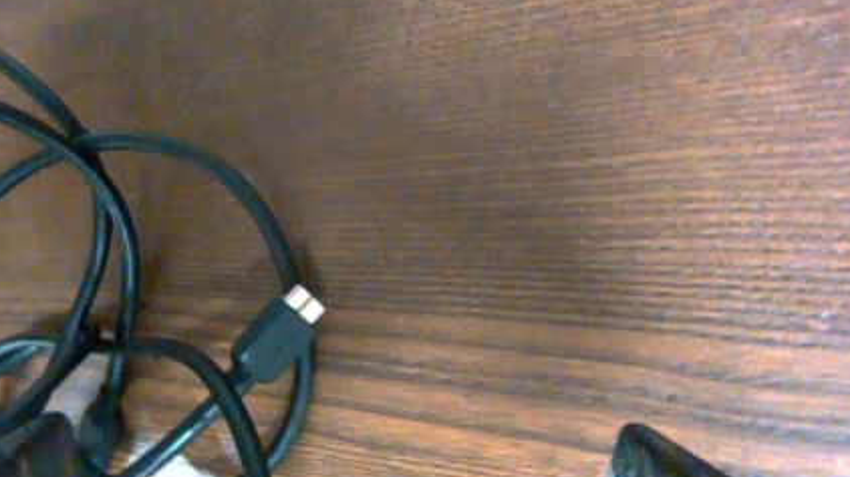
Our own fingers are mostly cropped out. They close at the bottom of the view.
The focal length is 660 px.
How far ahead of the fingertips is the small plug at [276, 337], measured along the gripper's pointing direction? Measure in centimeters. 7.6 centimeters
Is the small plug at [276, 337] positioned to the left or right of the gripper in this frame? left
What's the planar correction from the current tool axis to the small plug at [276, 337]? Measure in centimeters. left by 2.0 centimeters and down by 3.1 centimeters
